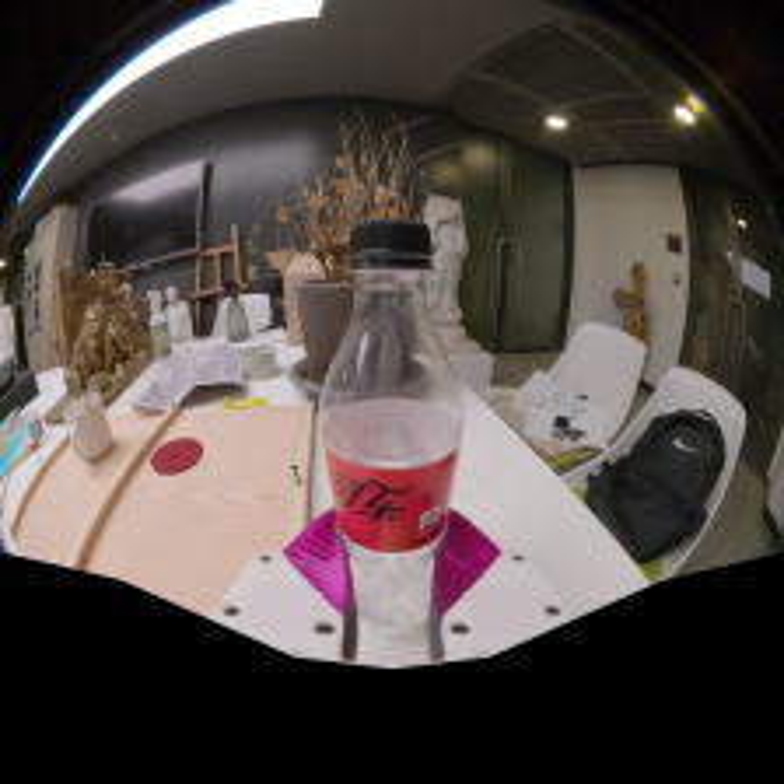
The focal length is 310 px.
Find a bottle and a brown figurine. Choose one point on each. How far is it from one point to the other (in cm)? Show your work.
Bottle: pixel (390, 414), depth ≈ 8.4 cm
Brown figurine: pixel (631, 302), depth ≈ 227.8 cm
Gap across the image ≈ 257.0 cm
Depth gap = 227.8 - 8.4 = 219.4 cm
Straight-line distance = sqrt(gap across the image^2 + depth gap^2) = sqrt(257.0^2 + 219.4^2) = 337.9 cm
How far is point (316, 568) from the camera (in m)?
0.089
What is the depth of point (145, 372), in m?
0.675
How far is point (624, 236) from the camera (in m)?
2.306
